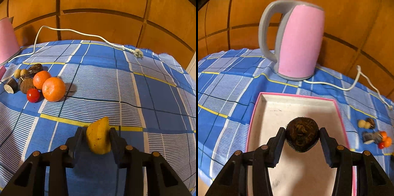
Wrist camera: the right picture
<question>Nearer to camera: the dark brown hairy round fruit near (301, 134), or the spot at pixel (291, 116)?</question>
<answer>dark brown hairy round fruit near (301, 134)</answer>
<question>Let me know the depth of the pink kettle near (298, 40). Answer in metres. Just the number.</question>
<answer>0.206</answer>
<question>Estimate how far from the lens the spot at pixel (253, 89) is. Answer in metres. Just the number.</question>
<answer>0.243</answer>
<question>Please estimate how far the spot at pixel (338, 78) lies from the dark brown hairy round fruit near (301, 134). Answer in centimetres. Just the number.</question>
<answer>35.5</answer>
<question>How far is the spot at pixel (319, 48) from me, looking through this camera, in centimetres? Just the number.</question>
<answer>24.9</answer>
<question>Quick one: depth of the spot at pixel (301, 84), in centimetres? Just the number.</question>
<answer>28.9</answer>
